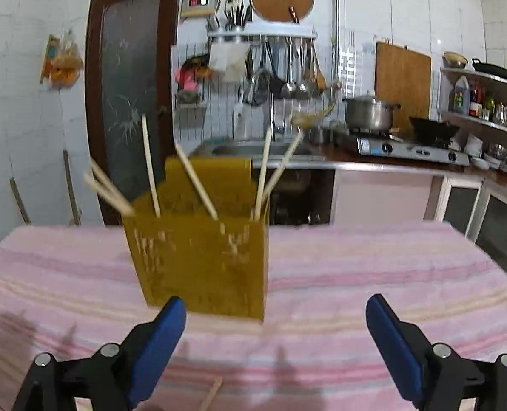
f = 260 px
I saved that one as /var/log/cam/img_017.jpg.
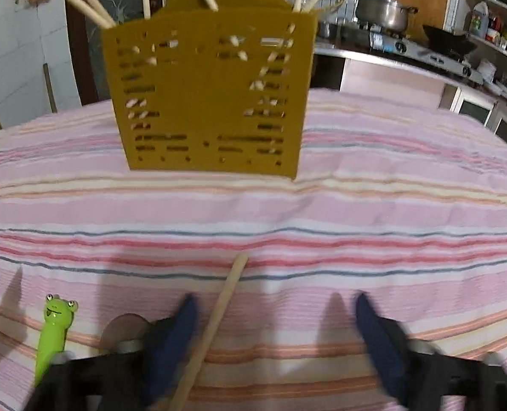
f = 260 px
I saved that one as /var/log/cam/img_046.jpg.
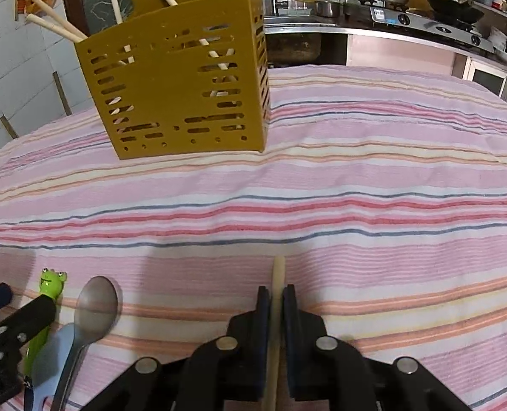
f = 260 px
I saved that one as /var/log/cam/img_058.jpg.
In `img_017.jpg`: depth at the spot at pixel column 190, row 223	24.2 cm
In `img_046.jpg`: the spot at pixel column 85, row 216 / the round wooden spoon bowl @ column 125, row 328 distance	10.8 cm
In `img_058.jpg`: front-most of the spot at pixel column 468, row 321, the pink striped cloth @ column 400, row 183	The spot at pixel column 468, row 321
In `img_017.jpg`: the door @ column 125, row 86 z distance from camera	138.6 cm
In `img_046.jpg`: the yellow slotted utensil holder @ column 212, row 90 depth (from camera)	16.8 cm
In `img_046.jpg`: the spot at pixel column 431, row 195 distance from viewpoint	19.1 cm
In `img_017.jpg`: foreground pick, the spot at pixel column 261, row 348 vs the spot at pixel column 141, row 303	The spot at pixel column 261, row 348
